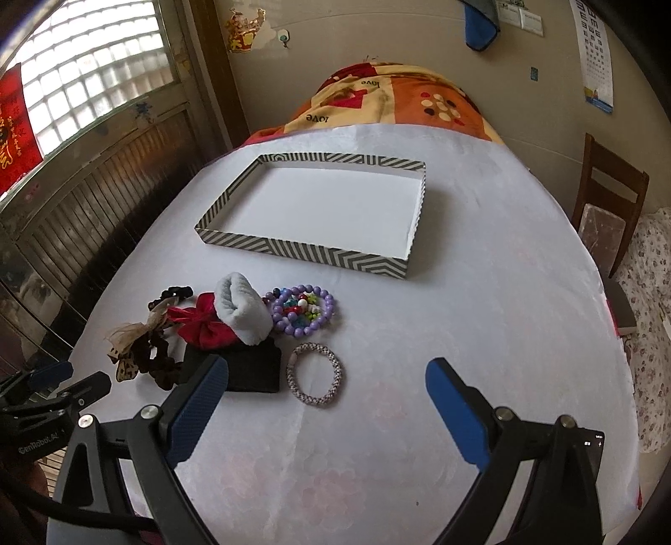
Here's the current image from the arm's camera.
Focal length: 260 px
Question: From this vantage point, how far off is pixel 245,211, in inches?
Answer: 16.9 inches

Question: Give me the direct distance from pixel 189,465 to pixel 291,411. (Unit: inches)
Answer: 4.9 inches

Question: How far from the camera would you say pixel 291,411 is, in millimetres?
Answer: 214 millimetres

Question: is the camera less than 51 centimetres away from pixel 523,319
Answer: yes

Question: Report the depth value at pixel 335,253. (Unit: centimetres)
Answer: 29.5 centimetres

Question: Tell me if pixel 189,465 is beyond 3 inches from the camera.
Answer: yes

